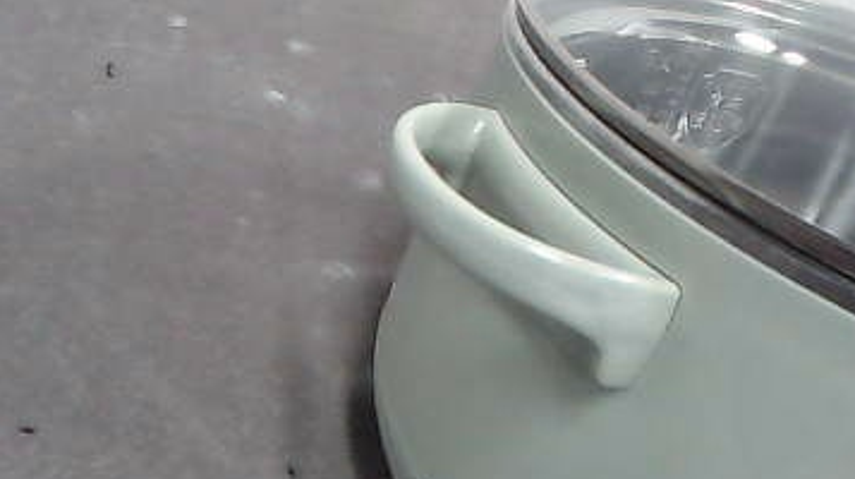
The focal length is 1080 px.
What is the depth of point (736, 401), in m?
0.202
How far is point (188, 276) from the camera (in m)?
0.377
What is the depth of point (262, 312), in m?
0.370
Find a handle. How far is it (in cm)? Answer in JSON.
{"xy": [583, 283], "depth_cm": 20.1}
